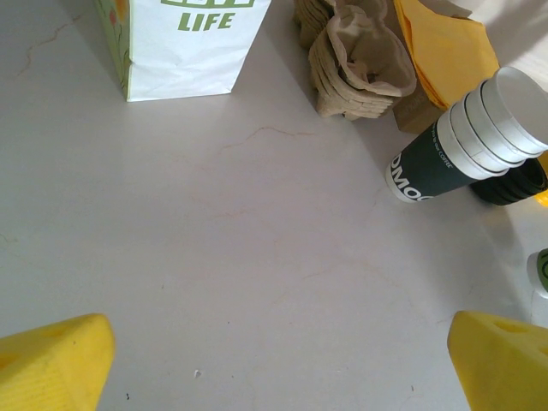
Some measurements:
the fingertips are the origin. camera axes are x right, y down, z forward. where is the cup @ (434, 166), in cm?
(16.7, -7.5, 26.0)
